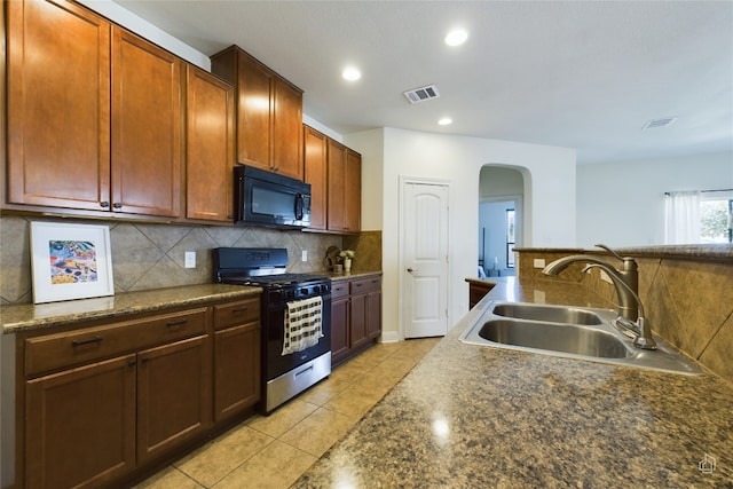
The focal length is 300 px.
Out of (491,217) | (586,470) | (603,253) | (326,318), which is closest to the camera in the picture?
(586,470)

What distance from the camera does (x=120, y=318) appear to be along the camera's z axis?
4.57 ft

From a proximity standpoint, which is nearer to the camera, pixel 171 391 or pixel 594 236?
pixel 171 391

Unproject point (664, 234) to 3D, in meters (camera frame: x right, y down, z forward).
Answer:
(4.84, -0.17, 4.90)

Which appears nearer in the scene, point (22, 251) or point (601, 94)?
point (22, 251)

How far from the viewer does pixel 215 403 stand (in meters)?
1.79

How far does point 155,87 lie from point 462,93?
8.19 ft

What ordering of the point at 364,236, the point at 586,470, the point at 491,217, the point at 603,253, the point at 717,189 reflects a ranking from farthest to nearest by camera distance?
the point at 491,217 > the point at 717,189 > the point at 364,236 > the point at 603,253 > the point at 586,470

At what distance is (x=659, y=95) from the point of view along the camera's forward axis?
2939 millimetres

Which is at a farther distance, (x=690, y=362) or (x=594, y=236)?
(x=594, y=236)

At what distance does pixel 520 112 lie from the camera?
10.9 ft

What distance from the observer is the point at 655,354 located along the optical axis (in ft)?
2.63

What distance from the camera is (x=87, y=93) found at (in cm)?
150

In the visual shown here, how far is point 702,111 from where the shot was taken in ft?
10.8

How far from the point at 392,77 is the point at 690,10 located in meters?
1.94

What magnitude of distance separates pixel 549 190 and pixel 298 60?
388 cm

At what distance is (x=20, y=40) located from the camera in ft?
4.27

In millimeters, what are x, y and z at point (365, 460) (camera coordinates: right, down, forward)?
(-1, 295, 413)

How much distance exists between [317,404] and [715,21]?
12.2 ft

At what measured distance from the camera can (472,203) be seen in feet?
13.3

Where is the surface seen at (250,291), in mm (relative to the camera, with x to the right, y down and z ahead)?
(-772, 312, 2008)

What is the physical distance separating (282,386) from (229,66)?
2386 millimetres

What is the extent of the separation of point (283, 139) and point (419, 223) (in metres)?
1.98
